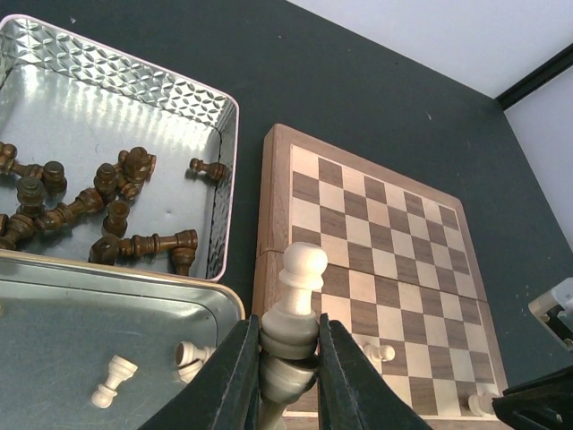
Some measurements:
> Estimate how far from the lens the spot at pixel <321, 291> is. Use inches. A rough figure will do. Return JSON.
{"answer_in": 12}
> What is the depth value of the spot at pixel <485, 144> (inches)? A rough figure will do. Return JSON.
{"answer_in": 26}
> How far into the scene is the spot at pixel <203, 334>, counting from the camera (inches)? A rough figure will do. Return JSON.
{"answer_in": 10}
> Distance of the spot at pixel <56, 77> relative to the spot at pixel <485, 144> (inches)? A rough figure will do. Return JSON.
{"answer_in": 27}
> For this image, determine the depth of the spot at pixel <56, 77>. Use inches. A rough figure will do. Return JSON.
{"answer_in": 11}
